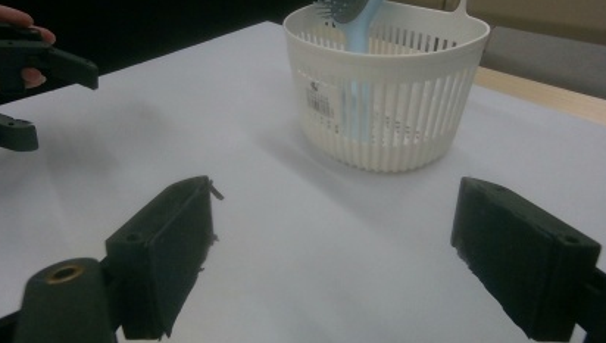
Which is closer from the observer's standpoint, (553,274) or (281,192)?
(553,274)

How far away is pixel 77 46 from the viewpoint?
508 millimetres

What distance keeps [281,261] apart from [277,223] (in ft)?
0.110

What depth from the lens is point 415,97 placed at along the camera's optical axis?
0.703 feet

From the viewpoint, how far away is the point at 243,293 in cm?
19.7

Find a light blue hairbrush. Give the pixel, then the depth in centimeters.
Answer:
(353, 11), 26.2 centimeters

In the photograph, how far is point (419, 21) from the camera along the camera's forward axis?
26.9 centimetres

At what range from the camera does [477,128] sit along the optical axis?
0.305 metres

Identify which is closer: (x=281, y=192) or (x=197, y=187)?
(x=197, y=187)

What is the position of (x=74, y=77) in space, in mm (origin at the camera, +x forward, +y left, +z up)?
(288, 207, 85)

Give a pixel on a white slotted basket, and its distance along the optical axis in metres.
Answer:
[425,106], 0.220 metres

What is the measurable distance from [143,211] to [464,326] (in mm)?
175

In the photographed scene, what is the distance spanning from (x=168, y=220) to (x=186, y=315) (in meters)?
0.146

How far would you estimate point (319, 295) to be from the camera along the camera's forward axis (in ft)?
0.630

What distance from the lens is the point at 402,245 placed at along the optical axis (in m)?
0.214

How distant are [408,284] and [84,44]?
594 mm

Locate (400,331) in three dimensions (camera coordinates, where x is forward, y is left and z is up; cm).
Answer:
(17.2, -5.3, -8.7)

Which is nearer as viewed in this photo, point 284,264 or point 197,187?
point 197,187

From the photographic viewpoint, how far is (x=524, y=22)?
1.385 metres
